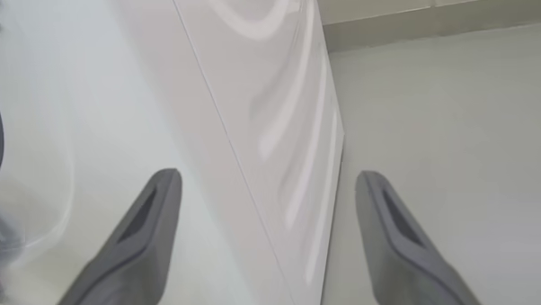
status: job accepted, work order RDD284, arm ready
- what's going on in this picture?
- a close-up of a big white appliance with a ridged side panel standing on a pale floor, with two grey gripper fingers reaching in from the bottom.
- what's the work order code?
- the work order code is RDD284.
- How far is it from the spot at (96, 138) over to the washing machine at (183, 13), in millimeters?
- Approx. 96 mm
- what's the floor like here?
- it's a plain, smooth, pale grey floor.
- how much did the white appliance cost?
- i can't tell its price from a photo.
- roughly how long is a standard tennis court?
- it's about 23.8 metres long, or 78 feet.
